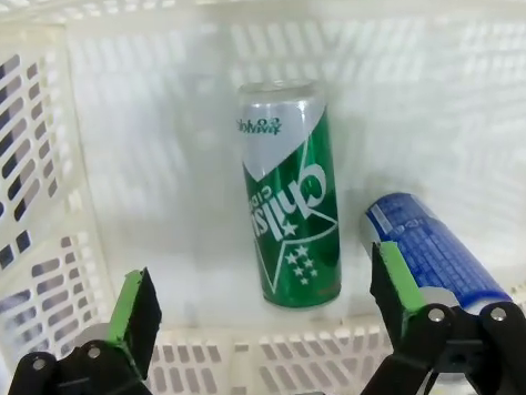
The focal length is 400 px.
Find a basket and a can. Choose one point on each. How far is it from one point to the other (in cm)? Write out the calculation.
Basket: at (81, 32), depth ≈ 23.0 cm
Can: at (289, 171), depth ≈ 21.3 cm
Gap in the image plane ≈ 15.1 cm
Depth gap = 23.0 - 21.3 = 1.7 cm
Straight-line distance = sqrt(gap in the image plane^2 + depth gap^2) = sqrt(15.1^2 + 1.7^2) = 15.2 cm
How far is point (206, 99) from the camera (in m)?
0.245
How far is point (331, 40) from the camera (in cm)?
23.6
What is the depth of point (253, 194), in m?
0.227
